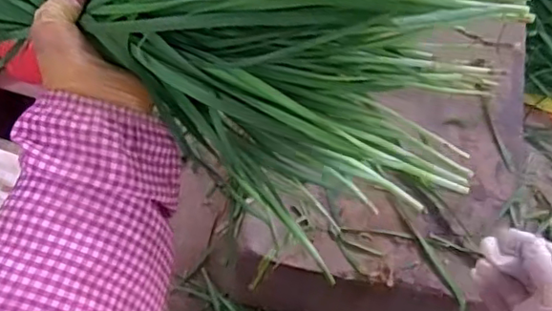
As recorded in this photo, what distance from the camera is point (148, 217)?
0.359 m

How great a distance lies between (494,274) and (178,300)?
0.468 metres

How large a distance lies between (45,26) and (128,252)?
0.481 feet

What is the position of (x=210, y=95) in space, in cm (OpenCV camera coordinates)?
(-4.2, -3.8, 37.7)

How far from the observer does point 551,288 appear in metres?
0.408

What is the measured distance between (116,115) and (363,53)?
0.497ft

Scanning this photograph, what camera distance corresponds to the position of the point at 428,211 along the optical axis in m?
0.654

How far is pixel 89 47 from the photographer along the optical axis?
1.217 feet

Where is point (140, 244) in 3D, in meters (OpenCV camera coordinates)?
(-0.081, 0.053, 0.355)

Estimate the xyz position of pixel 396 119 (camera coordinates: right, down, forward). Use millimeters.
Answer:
(79, -24, 395)

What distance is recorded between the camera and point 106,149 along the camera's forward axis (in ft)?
1.112

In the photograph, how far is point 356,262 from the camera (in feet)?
2.037

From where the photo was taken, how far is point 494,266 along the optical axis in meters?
0.449

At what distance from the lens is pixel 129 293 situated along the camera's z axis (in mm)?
350

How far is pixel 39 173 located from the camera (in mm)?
333

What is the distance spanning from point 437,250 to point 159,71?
39.0 centimetres
